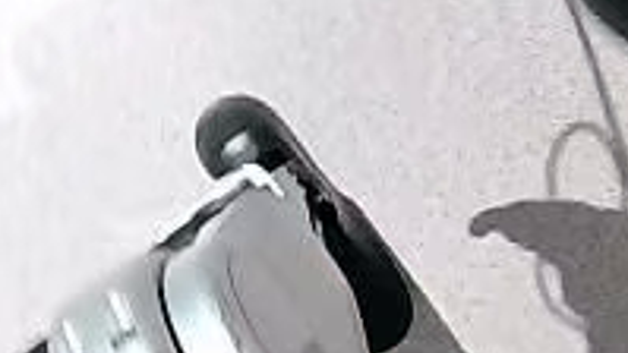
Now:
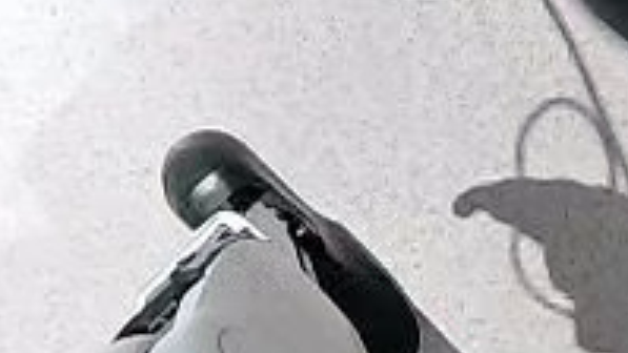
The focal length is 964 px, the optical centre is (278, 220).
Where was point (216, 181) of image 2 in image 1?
[245, 141]
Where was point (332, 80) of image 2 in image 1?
[357, 62]
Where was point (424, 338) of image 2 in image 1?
[419, 316]
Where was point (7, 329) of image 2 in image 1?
[35, 273]
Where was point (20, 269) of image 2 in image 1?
[51, 218]
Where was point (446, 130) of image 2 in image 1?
[461, 118]
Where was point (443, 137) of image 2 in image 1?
[457, 124]
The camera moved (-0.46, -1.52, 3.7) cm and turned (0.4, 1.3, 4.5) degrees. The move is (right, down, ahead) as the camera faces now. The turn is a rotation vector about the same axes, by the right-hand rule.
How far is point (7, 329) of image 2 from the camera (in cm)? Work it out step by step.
Same point in image 1: (35, 273)
Lens distortion: small
With the camera's turn undone = (35, 273) rotated by (-0.4, -1.3, -4.5) degrees = (17, 300)
Parallax in y = 300 - 329 = -29 px
Pixels from centre = 300 - 220 = 80 px
Depth = (focal length · move down - pixels from centre · move ahead) / parallax = (964 · (-1.52) - 80 · 3.7) / (-29) = (-1465.28 - 296) / (-29) = -1761.28 / (-29) = 60.7 cm
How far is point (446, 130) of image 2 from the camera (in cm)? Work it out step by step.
Same point in image 1: (461, 118)
Lens distortion: small
With the camera's turn undone = (461, 118) rotated by (-0.4, -1.3, -4.5) degrees = (430, 112)
Parallax in y = 112 - 130 = -18 px
Pixels from centre = 112 - 220 = -108 px
Depth = (focal length · move down - pixels from centre · move ahead) / parallax = (964 · (-1.52) - (-108) · 3.7) / (-18) = (-1465.28 - (-399.6)) / (-18) = -1065.68 / (-18) = 59.2 cm
